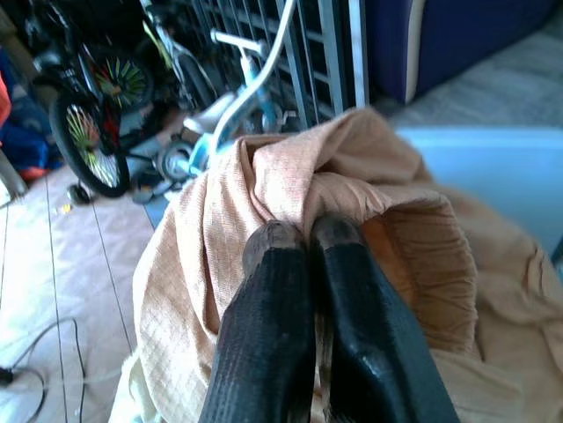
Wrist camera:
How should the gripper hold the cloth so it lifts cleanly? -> Pinch a raised fold firmly between both fingers and lift slowly so it doesn't slip or snag.
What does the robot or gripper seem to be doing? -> Picking up or handling a garment
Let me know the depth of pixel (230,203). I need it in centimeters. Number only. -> 11.6
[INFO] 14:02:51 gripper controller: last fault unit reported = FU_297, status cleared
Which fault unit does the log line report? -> The log line reports fault unit FU_297.
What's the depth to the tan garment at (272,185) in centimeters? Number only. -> 10.4
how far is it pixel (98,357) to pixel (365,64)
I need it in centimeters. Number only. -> 108.0
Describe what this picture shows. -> Two dark gripper fingers are at a crumpled tan piece of fabric, with bicycles, a tiled floor and a light blue container around it.
